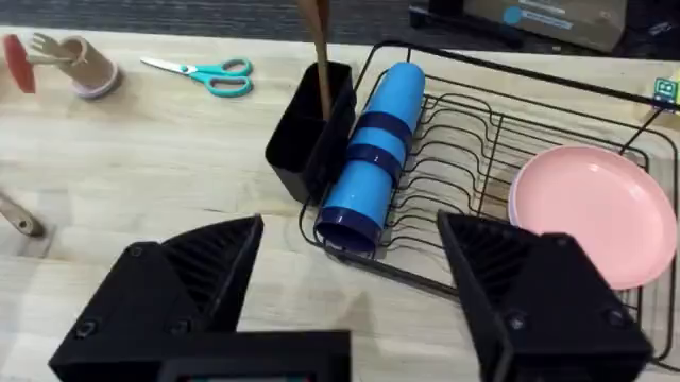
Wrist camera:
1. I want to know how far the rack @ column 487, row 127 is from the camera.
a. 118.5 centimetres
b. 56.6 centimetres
b
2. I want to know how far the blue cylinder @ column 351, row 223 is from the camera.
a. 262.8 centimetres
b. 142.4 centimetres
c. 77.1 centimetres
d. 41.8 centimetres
d
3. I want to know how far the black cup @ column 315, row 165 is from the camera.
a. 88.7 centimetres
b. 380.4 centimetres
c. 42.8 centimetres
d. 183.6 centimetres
c
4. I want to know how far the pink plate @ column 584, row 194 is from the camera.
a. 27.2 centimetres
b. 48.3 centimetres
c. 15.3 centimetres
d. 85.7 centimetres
b
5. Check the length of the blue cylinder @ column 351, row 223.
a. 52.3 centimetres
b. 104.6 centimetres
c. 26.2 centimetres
c
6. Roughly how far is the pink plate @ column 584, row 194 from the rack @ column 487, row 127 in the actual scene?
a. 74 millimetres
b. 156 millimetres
b
